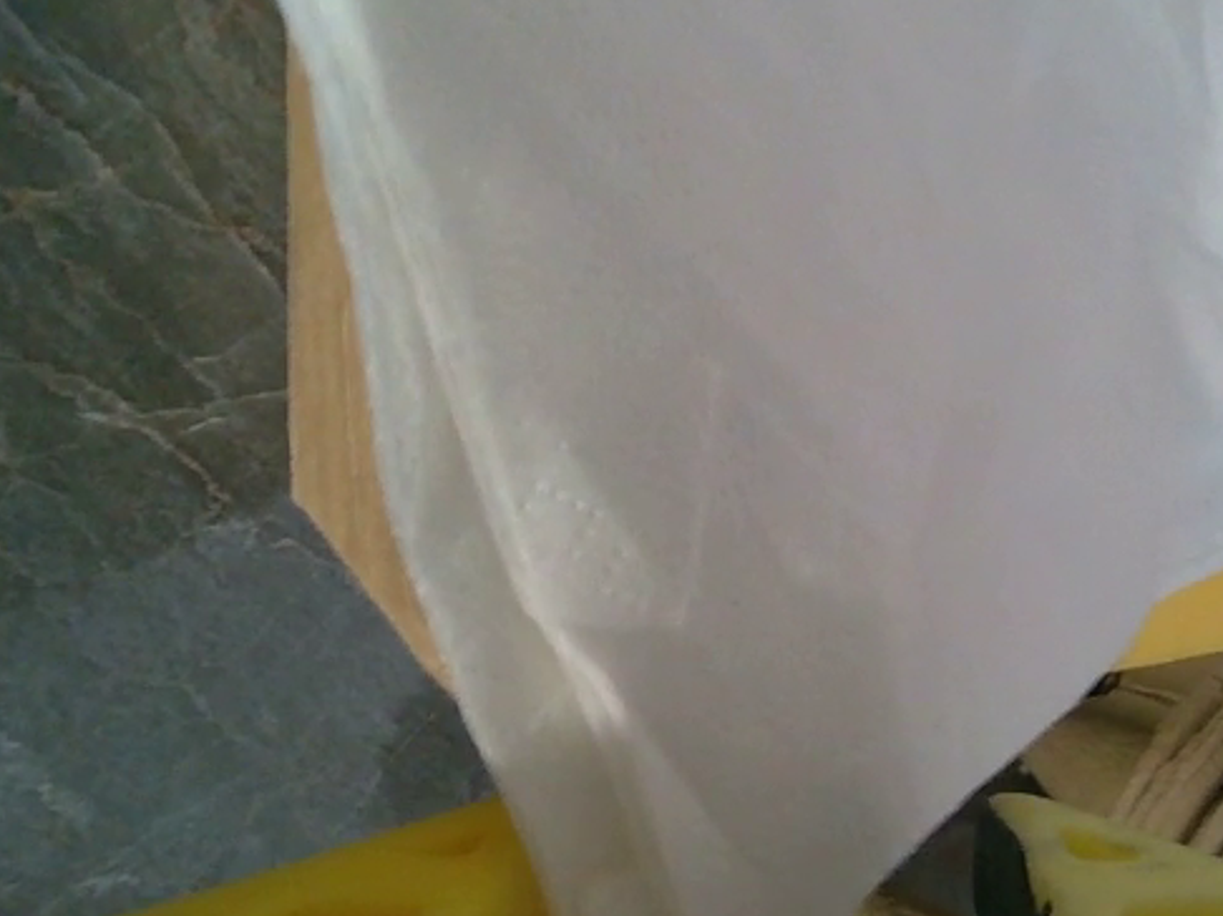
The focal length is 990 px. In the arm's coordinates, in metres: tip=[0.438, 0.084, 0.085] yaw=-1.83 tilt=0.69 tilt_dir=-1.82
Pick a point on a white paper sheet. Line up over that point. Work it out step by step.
White paper sheet: at (882, 278)
Spot straight below the gripper: (466, 568)
Error right in the image ≈ 0.025 m
Error up in the image ≈ 0.048 m
Image right, in the arm's axes = (cos(yaw), sin(yaw)) = (cos(-1.83), sin(-1.83)) = (-0.256, -0.967)
Image up, in the arm's axes = (-sin(yaw), cos(yaw)) = (0.967, -0.256)
Move = error right × image right + error up × image up = 0.025 × (-0.256, -0.967) + 0.048 × (0.967, -0.256) = (0.040, -0.036) m
Goal = tip + move = (0.438, 0.084) + (0.040, -0.036) = (0.478, 0.048) m
Length of the move = √(0.040² + (-0.036)²) = 0.054 m
Already lined up (within 0.02 m)? 0.054 ≥ 0.02, so no
